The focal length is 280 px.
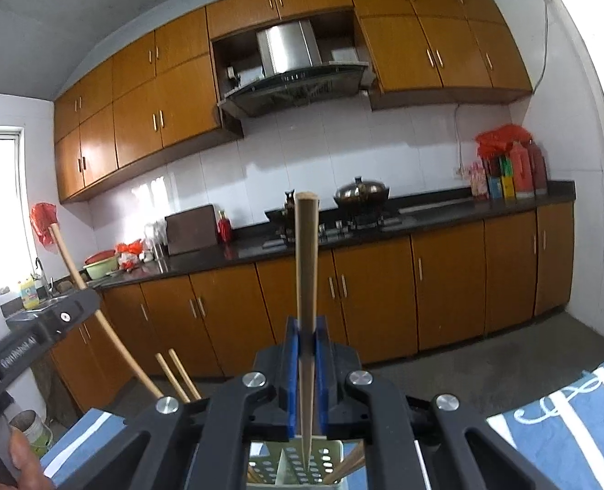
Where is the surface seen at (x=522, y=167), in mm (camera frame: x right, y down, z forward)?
(1333, -487, 1269)

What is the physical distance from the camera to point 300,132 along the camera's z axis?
177.3 centimetres

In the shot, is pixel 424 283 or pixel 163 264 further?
pixel 163 264

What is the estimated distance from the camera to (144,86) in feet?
4.70

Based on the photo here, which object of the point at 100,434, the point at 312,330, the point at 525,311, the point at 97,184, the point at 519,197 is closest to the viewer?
the point at 312,330

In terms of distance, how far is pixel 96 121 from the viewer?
1.51 meters

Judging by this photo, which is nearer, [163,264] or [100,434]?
[100,434]

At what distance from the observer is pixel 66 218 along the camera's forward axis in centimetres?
176.8

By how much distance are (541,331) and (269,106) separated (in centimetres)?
223.1

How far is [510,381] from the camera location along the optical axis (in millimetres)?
971

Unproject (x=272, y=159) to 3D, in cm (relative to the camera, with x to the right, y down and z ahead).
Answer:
(-19.7, -57.8, 182.5)

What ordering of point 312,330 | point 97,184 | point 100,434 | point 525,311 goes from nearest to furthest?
point 312,330, point 100,434, point 525,311, point 97,184

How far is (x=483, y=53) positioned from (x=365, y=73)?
2.746 feet

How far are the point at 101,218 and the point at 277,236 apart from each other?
1.75 metres

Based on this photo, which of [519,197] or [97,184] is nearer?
[519,197]

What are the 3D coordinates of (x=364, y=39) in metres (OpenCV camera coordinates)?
(0.356, -1.211, 1.296)

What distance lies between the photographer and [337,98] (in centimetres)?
170.1

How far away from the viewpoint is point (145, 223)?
74.81 inches

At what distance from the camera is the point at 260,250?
1422 mm

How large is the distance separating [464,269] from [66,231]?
2878 millimetres

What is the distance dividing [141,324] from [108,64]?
195.2 centimetres

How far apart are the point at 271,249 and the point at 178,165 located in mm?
1105

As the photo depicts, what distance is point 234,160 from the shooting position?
6.084 feet
